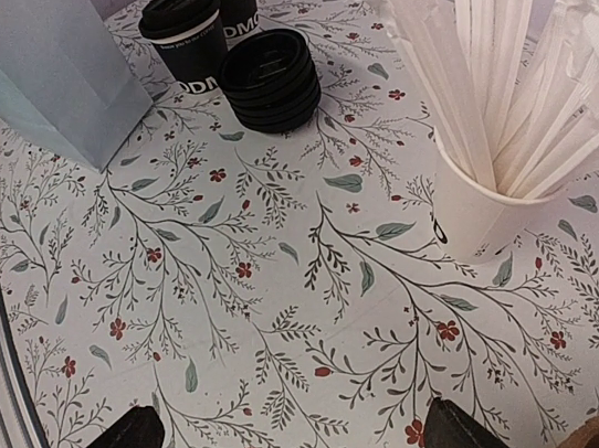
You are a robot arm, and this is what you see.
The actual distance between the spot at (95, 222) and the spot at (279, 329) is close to 22.6 centimetres.
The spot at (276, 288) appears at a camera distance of 28.5 centimetres.
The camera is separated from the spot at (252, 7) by 43.1 centimetres.
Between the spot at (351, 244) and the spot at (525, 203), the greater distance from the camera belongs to the spot at (351, 244).
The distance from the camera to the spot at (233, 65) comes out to 33.6 centimetres.
